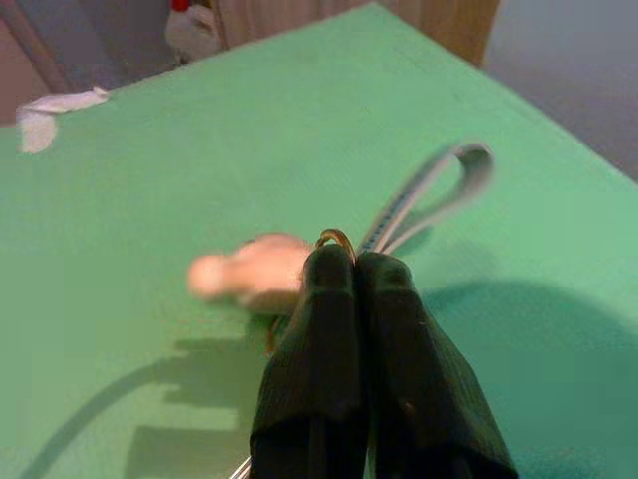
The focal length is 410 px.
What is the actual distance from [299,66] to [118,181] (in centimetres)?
13.1

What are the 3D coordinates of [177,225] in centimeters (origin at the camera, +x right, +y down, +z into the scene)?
(-6.4, -0.6, 17.8)

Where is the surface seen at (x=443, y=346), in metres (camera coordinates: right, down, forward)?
(0.020, 0.018, 0.067)

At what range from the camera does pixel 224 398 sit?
0.433 ft

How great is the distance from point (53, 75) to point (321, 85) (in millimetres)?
651

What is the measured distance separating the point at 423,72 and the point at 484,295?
0.499ft

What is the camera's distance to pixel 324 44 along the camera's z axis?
0.271 meters

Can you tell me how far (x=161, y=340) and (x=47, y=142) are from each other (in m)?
0.155

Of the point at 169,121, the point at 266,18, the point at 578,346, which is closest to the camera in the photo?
the point at 578,346

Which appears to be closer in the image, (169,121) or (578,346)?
(578,346)

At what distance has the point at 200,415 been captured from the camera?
0.425 ft

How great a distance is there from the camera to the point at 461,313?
0.142 meters

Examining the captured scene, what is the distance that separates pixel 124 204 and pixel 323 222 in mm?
96

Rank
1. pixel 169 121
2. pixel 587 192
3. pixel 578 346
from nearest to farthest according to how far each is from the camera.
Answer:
pixel 578 346 < pixel 587 192 < pixel 169 121

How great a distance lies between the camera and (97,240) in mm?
176

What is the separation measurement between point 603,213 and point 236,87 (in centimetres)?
20.3

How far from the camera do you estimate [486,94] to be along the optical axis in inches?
8.73

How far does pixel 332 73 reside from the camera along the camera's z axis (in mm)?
248

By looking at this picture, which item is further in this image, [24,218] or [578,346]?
[24,218]

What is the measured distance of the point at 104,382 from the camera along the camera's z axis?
13.7 centimetres

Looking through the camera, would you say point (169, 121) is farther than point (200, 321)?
Yes

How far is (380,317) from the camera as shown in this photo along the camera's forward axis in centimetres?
7.0

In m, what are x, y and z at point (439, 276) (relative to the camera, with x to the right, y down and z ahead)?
(0.043, 0.014, 0.151)
